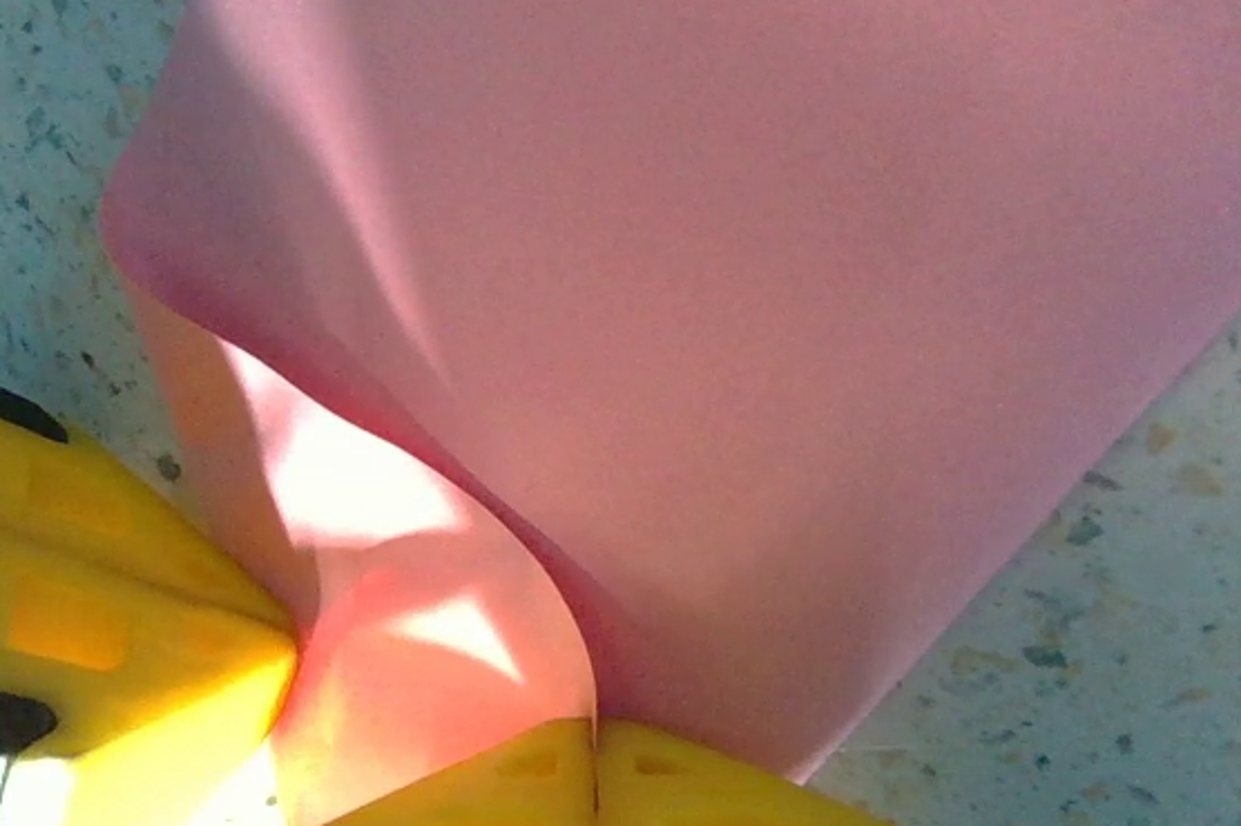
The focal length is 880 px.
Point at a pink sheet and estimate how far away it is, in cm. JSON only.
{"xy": [757, 235], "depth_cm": 7.7}
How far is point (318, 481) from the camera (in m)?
0.097
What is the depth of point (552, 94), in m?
0.081
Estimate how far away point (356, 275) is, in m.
0.092
